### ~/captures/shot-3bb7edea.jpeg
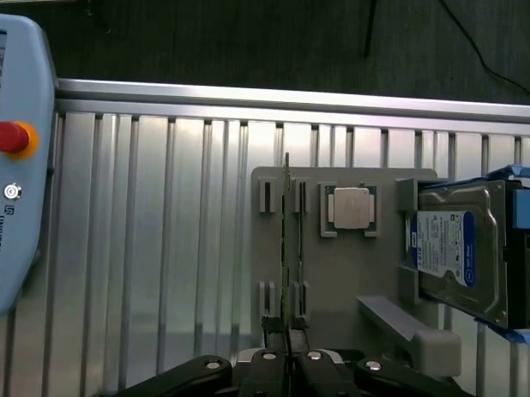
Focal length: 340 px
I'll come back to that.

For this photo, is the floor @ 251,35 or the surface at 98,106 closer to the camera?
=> The surface at 98,106.
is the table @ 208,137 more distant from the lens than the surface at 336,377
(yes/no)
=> Yes.
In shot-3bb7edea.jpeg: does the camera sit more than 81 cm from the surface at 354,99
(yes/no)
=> No.
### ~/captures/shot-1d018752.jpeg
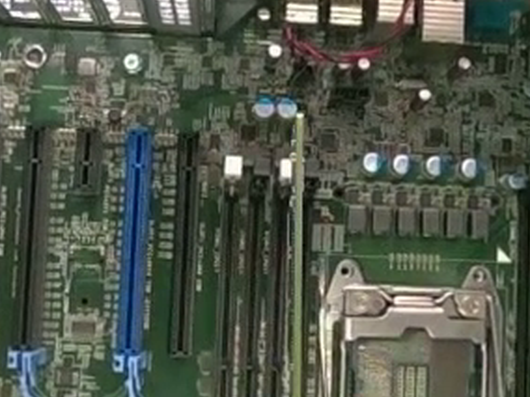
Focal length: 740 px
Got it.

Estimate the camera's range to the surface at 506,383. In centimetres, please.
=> 30.4 cm.
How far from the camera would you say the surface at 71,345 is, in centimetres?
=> 29.4 cm.
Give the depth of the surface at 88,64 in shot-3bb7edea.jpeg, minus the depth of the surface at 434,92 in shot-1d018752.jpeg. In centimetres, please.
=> 88.6 cm.
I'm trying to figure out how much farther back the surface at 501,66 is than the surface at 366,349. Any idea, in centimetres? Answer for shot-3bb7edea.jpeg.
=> 93.3 cm.
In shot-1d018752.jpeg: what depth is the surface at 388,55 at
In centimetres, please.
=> 31.4 cm.
